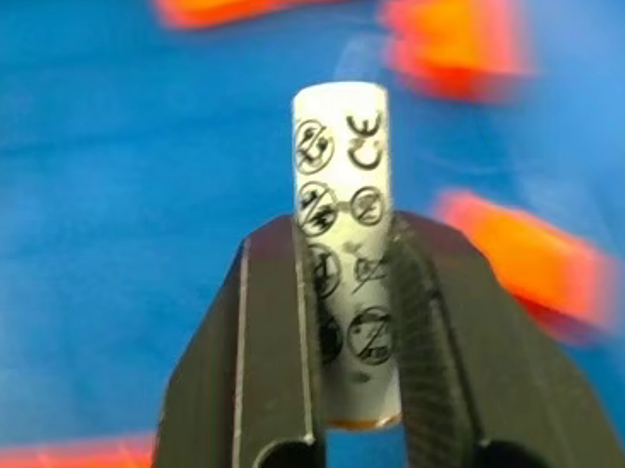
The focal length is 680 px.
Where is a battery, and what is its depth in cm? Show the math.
Position in the image: (342, 216)
Endpoints: (339, 83), (353, 426)
Size in the image = √((353 − 339)² + (426 − 83)²) = 343 px
True size ≈ 4.9 cm
Depth = focal length × true size ÷ size in the image = 680 × 4.9 ÷ 343 = 9.7 cm
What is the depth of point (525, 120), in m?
0.185
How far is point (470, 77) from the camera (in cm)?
18.5
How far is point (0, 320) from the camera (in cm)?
15.5
